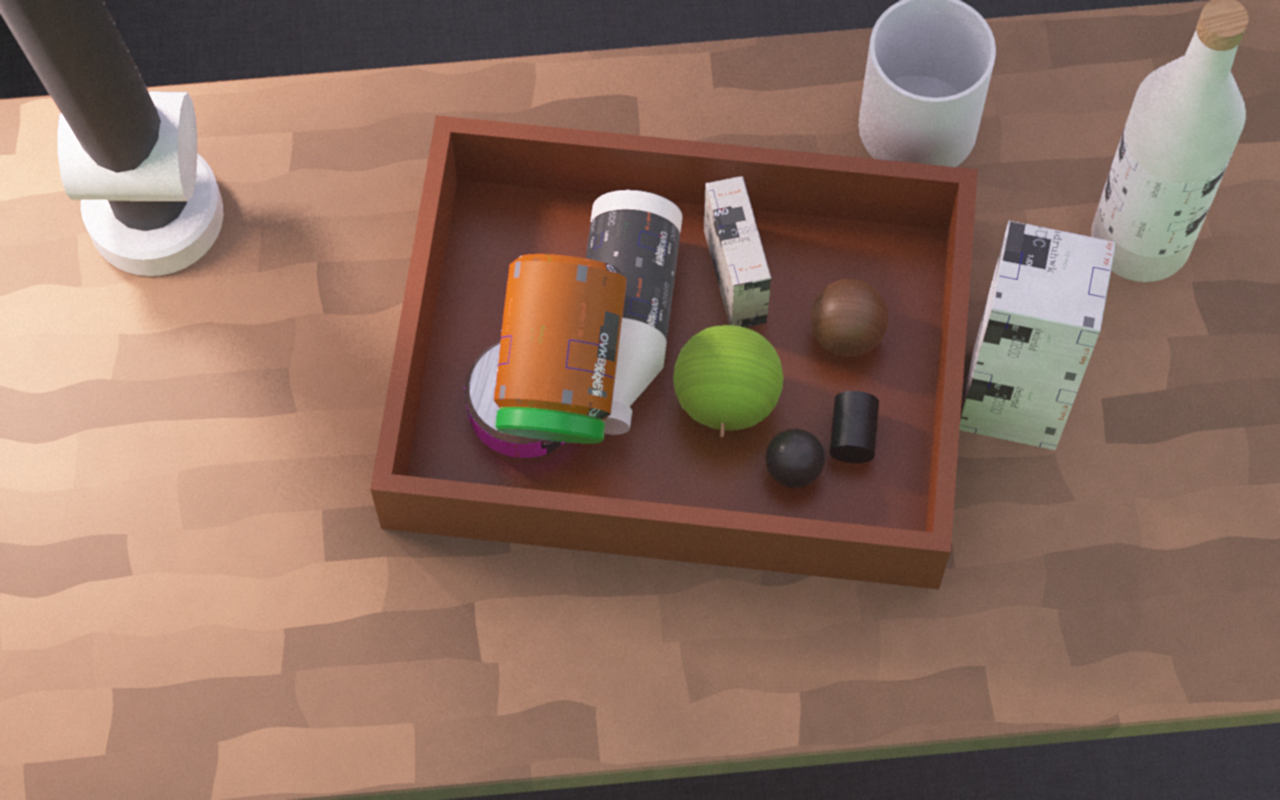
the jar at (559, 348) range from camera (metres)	1.70
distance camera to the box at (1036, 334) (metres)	1.65
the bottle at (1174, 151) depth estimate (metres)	1.69
